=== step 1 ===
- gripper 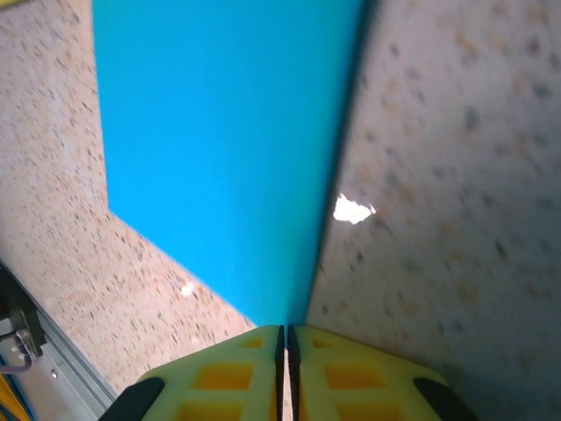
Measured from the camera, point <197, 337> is 13.0 centimeters away.
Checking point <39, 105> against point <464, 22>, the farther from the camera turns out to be point <39, 105>.
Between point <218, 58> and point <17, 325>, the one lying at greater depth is point <17, 325>.
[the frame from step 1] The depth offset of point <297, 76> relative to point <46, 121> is -9.0 centimeters.
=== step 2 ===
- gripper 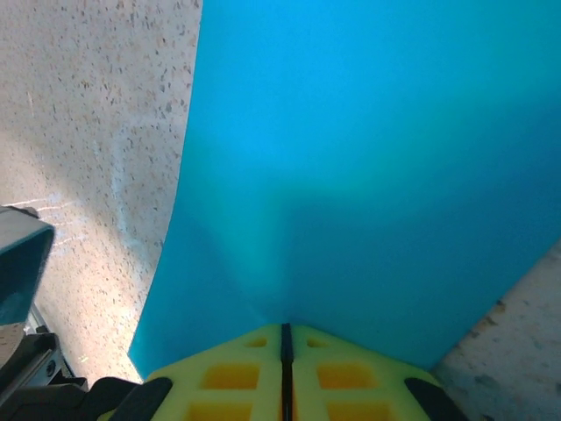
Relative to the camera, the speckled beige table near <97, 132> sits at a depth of 16.9 centimeters.
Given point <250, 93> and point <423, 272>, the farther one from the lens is point <250, 93>.
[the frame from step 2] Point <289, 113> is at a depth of 8.0 centimeters.
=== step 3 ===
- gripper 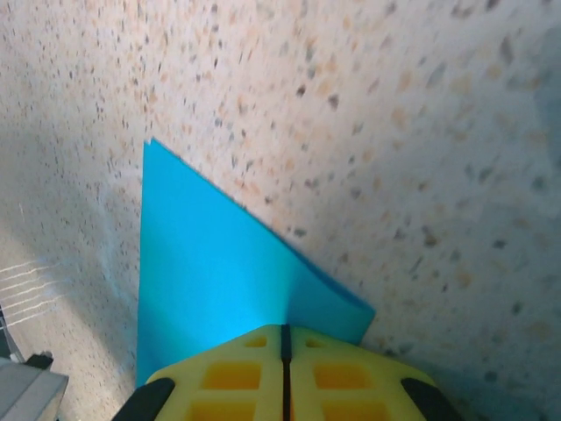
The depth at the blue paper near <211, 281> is 11.4 centimeters.
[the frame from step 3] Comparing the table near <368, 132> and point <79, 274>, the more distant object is point <79, 274>.
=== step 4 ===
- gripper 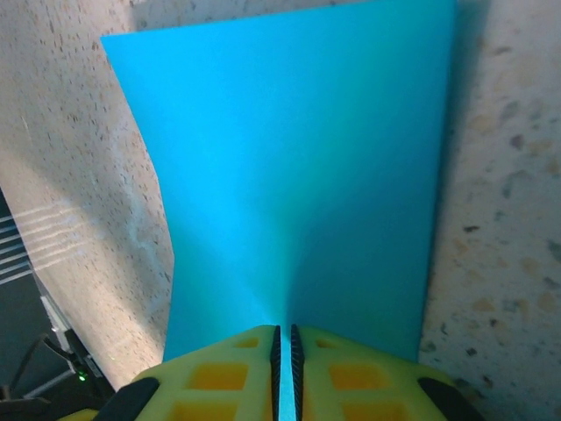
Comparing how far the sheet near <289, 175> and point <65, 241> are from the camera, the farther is point <65, 241>.
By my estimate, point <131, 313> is 21.6 centimeters from the camera.
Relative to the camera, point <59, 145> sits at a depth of 20.2 centimeters.
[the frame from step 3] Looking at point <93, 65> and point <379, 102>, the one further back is point <93, 65>.
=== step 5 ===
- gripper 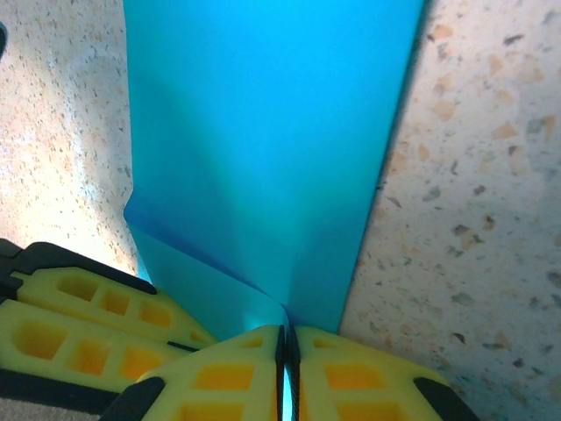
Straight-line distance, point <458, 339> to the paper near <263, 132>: 6.1 centimeters.
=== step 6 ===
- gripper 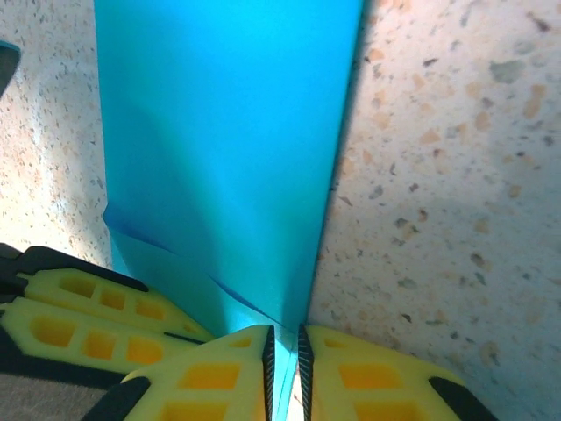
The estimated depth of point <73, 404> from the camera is 7.4 centimeters.
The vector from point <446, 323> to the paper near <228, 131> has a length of 6.8 centimeters.
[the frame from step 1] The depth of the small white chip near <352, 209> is 7.0 centimeters.
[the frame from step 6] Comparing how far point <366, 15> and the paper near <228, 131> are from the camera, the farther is the paper near <228, 131>.
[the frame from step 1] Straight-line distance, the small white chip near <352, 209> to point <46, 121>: 15.8 centimeters.
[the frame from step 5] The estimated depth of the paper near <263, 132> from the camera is 8.2 centimeters.
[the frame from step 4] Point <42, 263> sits 47.2 centimeters from the camera.
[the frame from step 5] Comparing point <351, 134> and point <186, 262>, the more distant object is point <186, 262>.
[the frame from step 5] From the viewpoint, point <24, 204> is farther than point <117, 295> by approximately 14.1 centimeters.
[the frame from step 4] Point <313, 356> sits 7.0 centimeters from the camera.
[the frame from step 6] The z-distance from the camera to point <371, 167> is 7.1 centimeters.
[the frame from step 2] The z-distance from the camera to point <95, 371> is 30.0 centimeters.
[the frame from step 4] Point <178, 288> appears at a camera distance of 13.9 centimeters.
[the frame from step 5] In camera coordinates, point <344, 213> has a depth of 7.3 centimeters.
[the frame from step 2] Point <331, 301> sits 8.2 centimeters from the camera.
